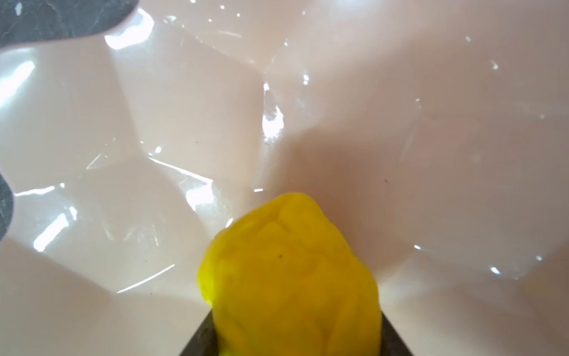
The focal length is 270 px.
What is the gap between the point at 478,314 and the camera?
10.5cm

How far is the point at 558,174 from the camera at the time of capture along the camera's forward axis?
7.8 cm

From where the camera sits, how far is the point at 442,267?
4.42 inches

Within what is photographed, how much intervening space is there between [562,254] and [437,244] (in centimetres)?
3.7

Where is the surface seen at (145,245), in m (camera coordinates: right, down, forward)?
(-0.069, 0.031, 0.135)

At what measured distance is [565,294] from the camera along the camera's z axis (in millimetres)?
85

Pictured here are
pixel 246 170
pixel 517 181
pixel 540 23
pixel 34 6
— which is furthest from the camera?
pixel 34 6

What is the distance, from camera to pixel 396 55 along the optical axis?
0.09 metres

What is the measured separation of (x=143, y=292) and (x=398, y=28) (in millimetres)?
157

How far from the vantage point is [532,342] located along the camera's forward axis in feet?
0.30

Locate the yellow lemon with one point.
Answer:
(293, 289)

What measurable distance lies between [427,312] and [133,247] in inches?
5.51

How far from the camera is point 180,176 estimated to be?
0.13 meters

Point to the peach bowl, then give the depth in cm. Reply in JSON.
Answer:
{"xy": [449, 146], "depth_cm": 9.7}

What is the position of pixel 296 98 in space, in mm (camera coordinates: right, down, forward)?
(5, -32, 112)

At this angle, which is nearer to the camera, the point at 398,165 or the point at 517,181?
the point at 517,181

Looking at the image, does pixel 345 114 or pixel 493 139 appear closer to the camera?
pixel 493 139

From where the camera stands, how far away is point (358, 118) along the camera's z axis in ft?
0.36
